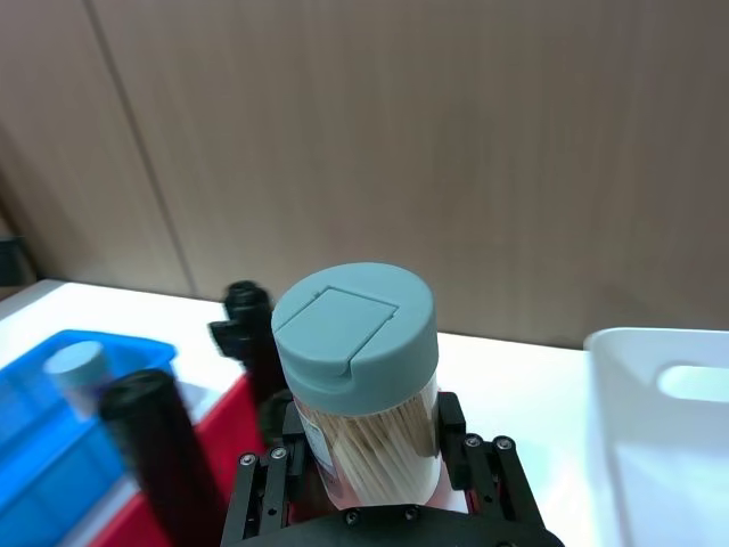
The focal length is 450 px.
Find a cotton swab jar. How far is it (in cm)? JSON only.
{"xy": [355, 333], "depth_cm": 11.6}
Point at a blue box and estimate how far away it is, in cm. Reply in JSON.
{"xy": [59, 458], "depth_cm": 34.6}
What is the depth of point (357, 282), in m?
0.135
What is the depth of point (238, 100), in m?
0.494
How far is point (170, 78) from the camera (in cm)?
51.6
